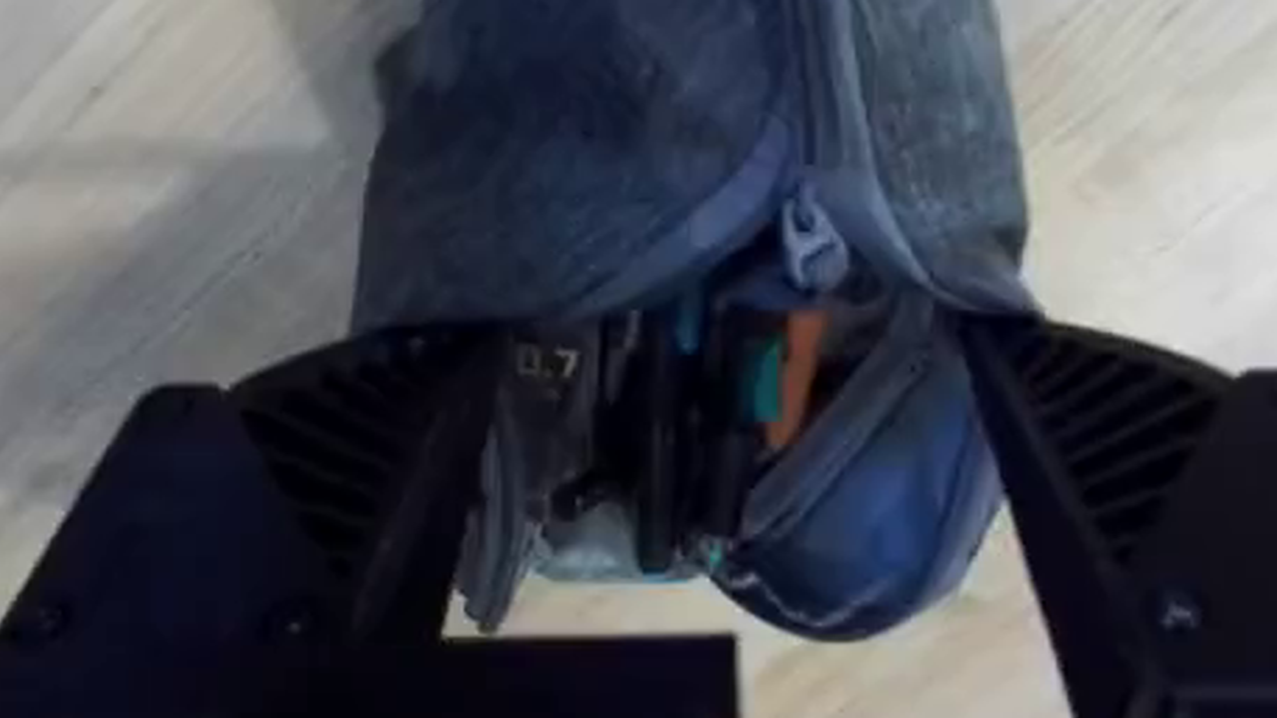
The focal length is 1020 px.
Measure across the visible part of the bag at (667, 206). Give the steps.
Actual span ≈ 13.4 cm
Opposite edges: (367, 206), (1024, 206)
Span in the image = 1024 - 367 = 657 px
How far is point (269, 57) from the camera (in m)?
0.213
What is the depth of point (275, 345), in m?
0.249
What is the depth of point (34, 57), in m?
0.203
